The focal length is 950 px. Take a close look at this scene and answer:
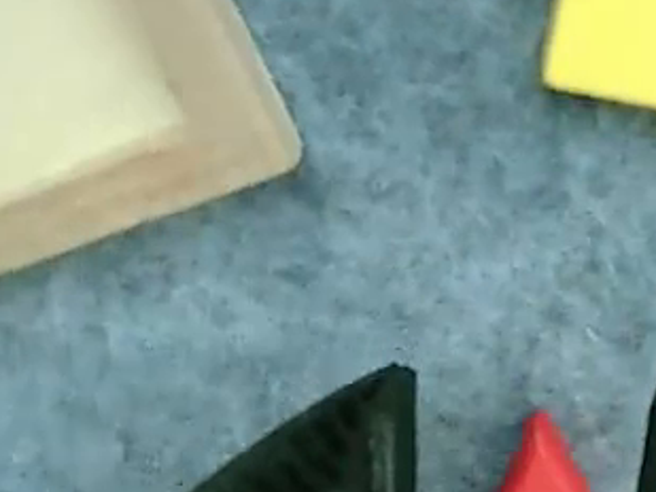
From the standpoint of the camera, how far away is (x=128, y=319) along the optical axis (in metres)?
0.155

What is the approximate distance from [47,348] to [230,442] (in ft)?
0.105

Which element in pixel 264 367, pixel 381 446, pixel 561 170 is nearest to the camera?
pixel 381 446

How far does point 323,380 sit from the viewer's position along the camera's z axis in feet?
0.505

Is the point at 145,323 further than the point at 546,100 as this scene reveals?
Yes

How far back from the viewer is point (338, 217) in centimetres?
14.2

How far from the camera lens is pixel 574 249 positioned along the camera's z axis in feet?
0.449

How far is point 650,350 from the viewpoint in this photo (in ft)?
0.465

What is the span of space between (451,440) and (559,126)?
56mm

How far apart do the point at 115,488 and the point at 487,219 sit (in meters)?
0.079

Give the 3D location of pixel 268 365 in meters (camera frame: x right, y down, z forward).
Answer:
(-0.009, 0.019, 0.154)

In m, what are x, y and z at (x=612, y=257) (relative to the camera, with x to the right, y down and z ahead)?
(0.042, 0.002, 0.136)

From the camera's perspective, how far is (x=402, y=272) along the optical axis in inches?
5.66

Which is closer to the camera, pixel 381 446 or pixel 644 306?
pixel 381 446

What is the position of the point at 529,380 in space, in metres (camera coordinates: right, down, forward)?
(0.031, 0.021, 0.147)

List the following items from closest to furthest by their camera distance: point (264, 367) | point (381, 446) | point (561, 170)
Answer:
1. point (381, 446)
2. point (561, 170)
3. point (264, 367)

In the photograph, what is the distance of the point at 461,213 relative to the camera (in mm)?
138

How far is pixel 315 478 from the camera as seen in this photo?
0.103 metres

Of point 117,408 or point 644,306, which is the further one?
point 117,408

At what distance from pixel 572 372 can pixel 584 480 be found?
2.0 cm

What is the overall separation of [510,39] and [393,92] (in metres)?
0.018

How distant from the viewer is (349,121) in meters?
0.135

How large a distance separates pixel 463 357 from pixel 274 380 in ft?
0.099
